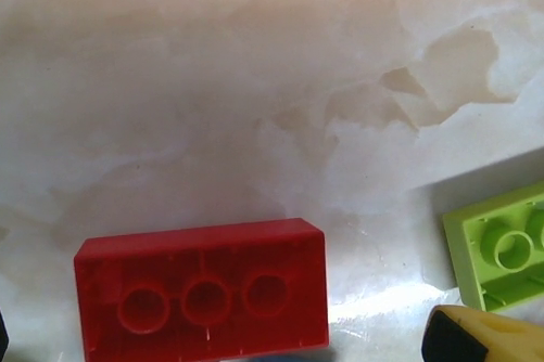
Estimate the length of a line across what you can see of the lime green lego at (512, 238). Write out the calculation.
True size ≈ 3.2 cm
Edges: (499, 197), (532, 297)
Size in pixels = √((532 − 499)² + (297 − 197)²) = 105 px
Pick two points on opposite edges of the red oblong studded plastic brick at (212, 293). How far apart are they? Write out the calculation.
True size ≈ 6.4 cm
Edges: (79, 308), (325, 281)
Size in pixels = √((325 − 79)² + (308 − 281)²) = 247 px
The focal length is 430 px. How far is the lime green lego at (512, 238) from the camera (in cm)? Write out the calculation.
Distance = focal length × true size ÷ size in pixels = 430 × 3.2 ÷ 105 = 13.1 cm
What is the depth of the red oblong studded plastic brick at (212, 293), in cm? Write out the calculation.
Distance = focal length × true size ÷ size in pixels = 430 × 6.4 ÷ 247 = 11.1 cm
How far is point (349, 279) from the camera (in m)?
0.137
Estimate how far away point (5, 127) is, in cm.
12.1
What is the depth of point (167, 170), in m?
0.128
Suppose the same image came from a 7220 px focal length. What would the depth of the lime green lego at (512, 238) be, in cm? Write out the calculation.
Distance = focal length × true size ÷ size in pixels = 7220 × 3.2 ÷ 105 = 220.0 cm
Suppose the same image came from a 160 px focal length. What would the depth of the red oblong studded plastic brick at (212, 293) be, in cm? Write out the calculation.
Distance = focal length × true size ÷ size in pixels = 160 × 6.4 ÷ 247 = 4.1 cm
